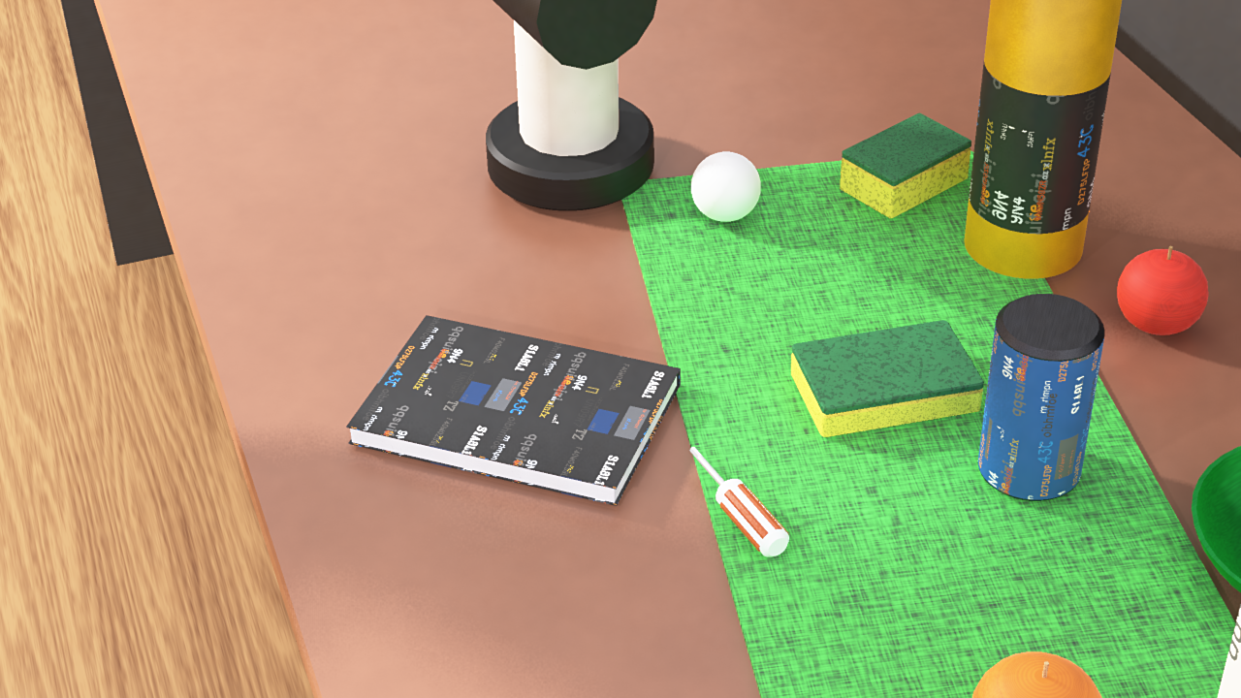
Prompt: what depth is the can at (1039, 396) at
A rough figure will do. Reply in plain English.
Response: In this image, the depth of the can at (1039, 396) is roughly 121 centimeters.

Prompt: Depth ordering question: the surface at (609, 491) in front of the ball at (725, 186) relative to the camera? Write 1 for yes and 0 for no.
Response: 1

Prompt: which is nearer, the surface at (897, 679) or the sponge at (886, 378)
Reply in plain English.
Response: Of the surface at (897, 679) and the sponge at (886, 378), the shallower in depth is the surface at (897, 679).

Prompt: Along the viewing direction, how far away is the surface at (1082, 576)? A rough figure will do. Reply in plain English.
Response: The estimated depth of the surface at (1082, 576) from the camera is 121 centimeters.

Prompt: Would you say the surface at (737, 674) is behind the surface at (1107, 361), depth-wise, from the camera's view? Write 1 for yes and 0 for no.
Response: 0

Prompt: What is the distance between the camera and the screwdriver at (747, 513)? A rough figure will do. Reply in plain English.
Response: The screwdriver at (747, 513) appears at a camera distance of 123 centimeters.

